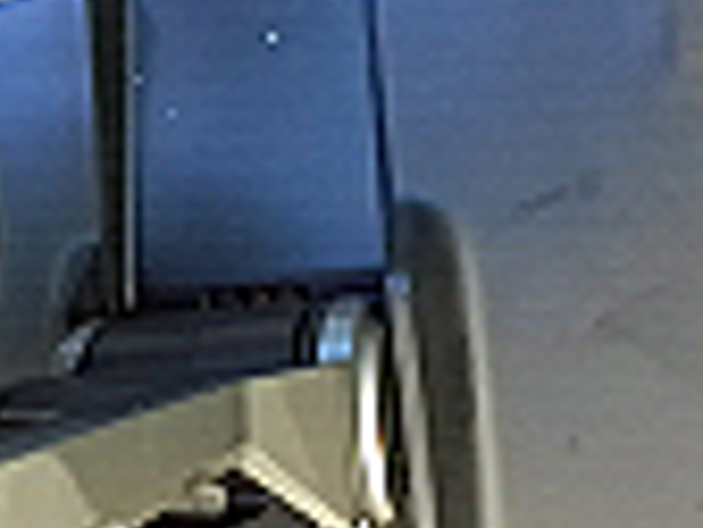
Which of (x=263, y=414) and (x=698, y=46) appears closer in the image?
(x=263, y=414)

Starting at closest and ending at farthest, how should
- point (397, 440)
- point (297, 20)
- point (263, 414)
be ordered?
point (263, 414) → point (397, 440) → point (297, 20)

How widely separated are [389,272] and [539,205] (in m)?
0.086

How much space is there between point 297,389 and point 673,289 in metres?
0.208

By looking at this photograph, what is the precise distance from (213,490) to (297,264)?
20.6cm

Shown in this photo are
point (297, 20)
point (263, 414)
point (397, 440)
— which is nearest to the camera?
point (263, 414)

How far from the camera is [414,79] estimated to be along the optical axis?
1.434 ft

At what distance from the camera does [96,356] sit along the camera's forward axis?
435 millimetres

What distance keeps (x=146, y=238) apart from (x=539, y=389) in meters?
0.276

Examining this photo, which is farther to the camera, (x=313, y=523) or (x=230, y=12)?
(x=230, y=12)

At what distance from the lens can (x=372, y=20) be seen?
45.3 cm

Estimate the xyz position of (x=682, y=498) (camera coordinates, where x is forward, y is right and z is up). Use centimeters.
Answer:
(40.9, 16.1, -11.7)

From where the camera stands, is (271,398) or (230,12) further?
(230,12)

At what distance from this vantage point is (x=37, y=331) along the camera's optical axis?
20.27 inches

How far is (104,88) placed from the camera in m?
0.509

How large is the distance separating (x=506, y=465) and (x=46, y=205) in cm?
34.4

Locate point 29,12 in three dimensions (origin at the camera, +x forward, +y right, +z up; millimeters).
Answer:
(507, -226, 179)

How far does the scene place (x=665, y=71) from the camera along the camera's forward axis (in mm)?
416

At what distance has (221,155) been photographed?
20.00 inches

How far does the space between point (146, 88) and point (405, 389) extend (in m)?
0.280

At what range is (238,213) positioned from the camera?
1.658 ft

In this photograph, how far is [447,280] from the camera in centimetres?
42.6

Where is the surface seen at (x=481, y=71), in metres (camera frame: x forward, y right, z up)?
(0.430, 0.068, 0.104)
